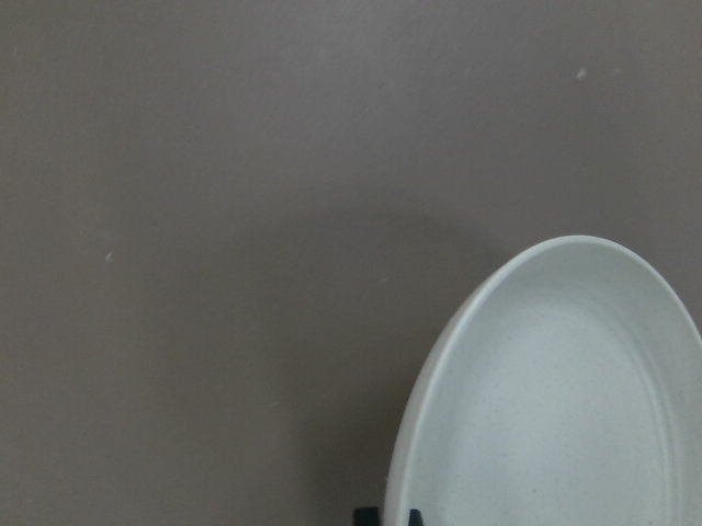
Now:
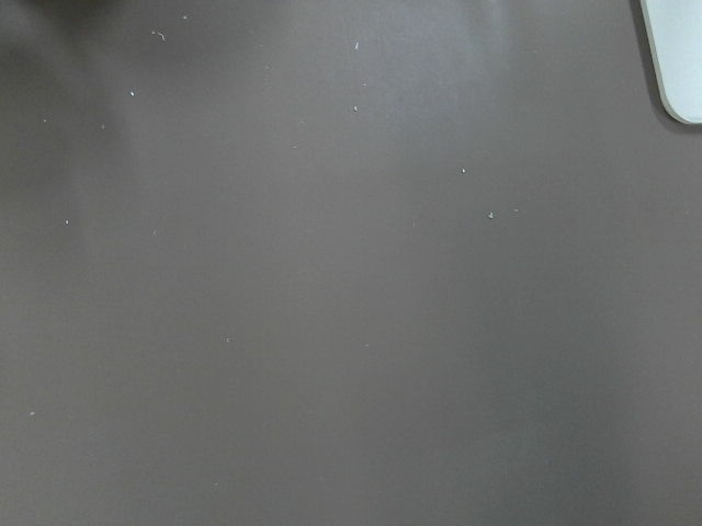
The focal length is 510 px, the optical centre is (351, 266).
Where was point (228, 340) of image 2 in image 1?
[110, 259]
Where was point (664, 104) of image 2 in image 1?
out of view
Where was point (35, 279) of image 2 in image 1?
out of view
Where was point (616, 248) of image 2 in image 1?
out of view
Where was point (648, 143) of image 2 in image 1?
out of view
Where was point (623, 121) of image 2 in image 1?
out of view
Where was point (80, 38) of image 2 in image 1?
out of view
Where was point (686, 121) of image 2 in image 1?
out of view
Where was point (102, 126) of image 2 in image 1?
out of view
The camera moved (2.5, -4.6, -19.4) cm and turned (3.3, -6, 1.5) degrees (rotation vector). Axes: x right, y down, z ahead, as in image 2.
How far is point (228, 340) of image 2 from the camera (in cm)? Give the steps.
Same point in image 1: (110, 259)
Lens distortion: small
With the camera's turn undone = (110, 259) rotated by (-3.3, 6, -1.5) degrees = (173, 293)
Parallax in x = 173 − 228 = -55 px
Pixels from centre = 173 − 351 = -178 px
Depth = (focal length × move right − pixels from centre × move ahead) ÷ parallax = (510 × 2.5 − (-178) × (-19.4)) ÷ (-55) = (1275 − 3453.2) ÷ (-55) = -2178.2 ÷ (-55) = 39.6 cm
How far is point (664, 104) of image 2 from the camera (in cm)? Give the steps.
Same point in image 1: out of view, so can't triangulate
Depth ≈ 55.7 cm
